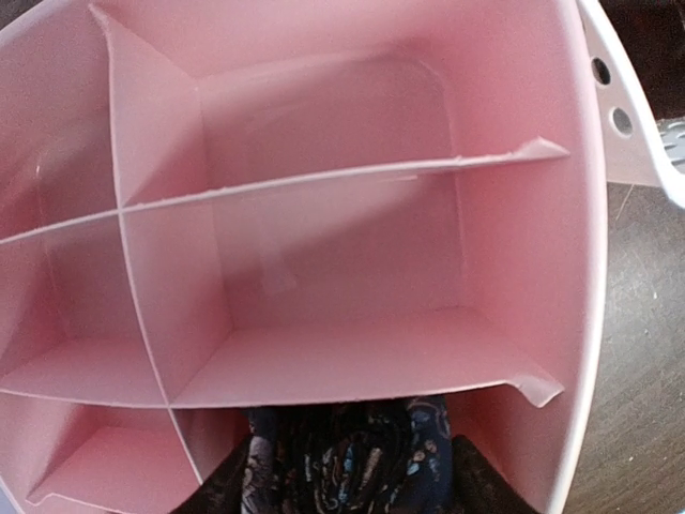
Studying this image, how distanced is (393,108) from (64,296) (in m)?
0.20

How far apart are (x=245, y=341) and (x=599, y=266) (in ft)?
0.42

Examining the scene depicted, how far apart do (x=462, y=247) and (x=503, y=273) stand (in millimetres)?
35

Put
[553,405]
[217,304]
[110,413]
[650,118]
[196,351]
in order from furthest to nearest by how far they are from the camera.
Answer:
[110,413], [217,304], [196,351], [553,405], [650,118]

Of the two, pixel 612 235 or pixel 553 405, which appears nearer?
pixel 553 405

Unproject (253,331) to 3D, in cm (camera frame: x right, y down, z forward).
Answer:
(-4.4, 2.8, 15.6)

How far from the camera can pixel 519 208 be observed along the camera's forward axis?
100 millimetres

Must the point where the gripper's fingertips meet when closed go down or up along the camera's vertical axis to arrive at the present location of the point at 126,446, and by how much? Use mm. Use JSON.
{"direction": "down", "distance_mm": 47}

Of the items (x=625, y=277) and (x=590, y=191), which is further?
(x=625, y=277)

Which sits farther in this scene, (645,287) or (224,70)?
(645,287)

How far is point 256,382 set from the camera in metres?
0.10

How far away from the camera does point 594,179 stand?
0.07 m

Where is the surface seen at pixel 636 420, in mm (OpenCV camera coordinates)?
(189, 101, 173)

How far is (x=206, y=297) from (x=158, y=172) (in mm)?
52

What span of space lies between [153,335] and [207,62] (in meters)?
0.10

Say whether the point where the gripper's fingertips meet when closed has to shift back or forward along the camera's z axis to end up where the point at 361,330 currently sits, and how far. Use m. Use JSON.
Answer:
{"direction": "forward", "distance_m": 0.049}

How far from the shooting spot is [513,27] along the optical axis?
0.08 meters

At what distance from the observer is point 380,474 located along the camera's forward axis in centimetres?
7.6

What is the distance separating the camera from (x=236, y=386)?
10.2 centimetres

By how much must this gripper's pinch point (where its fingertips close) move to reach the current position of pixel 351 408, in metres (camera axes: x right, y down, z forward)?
(-0.001, -0.015, 0.000)

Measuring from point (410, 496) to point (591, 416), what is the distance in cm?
17.0

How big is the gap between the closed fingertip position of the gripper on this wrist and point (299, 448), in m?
0.02

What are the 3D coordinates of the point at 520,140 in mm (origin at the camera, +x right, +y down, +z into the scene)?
(49, -37, 92)

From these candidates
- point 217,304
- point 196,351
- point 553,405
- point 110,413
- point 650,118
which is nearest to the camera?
point 650,118

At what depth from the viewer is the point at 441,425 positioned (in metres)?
0.08

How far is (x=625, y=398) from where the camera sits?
0.17 metres

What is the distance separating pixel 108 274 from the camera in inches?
6.11
